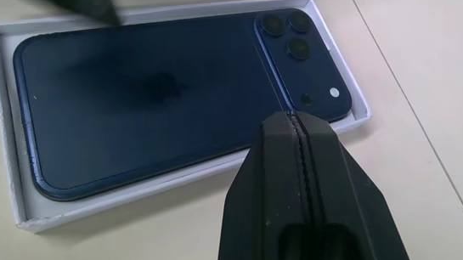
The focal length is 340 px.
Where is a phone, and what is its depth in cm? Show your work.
Location: (262, 59)
Edges: (23, 123), (335, 68)
Size in pixels = sqrt((335 - 23)^2 + (123 - 68)^2) = 317 px
True size: about 16.8 cm
Depth = focal length * true size / size in pixels = 340 * 16.8 / 317 = 18.0 cm
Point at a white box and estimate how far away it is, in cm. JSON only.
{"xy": [37, 214], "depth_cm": 13.4}
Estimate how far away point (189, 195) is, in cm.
16.1
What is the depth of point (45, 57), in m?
0.150
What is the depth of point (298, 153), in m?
0.071
